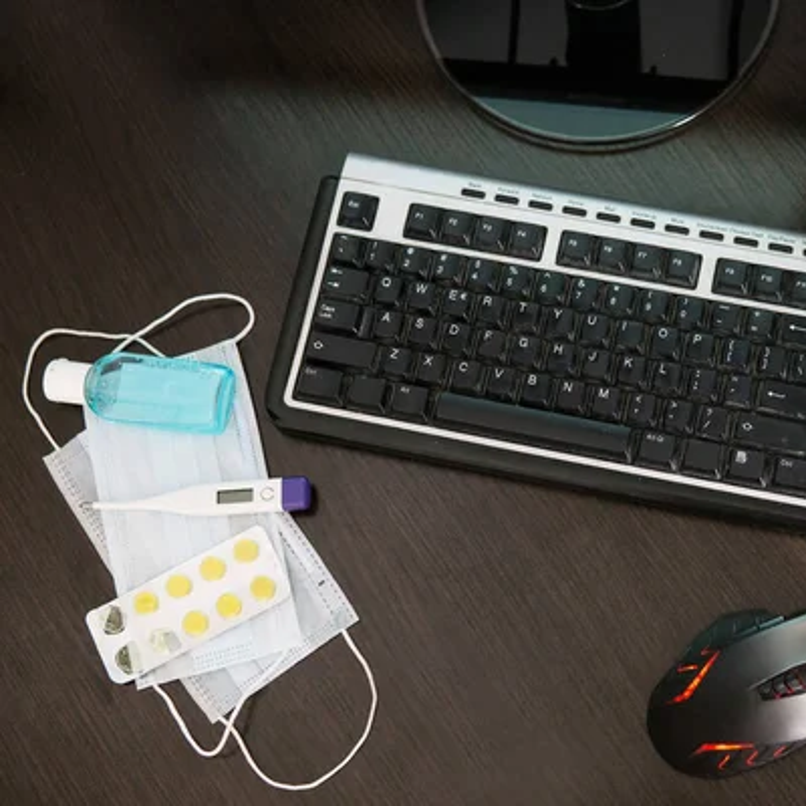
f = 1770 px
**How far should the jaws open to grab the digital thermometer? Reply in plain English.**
0.017 m

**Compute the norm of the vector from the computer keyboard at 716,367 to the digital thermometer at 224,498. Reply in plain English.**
I get 0.268 m.

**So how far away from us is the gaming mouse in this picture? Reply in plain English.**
I'd estimate 0.890 m.

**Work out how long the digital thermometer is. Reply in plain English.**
Looks like 0.117 m.

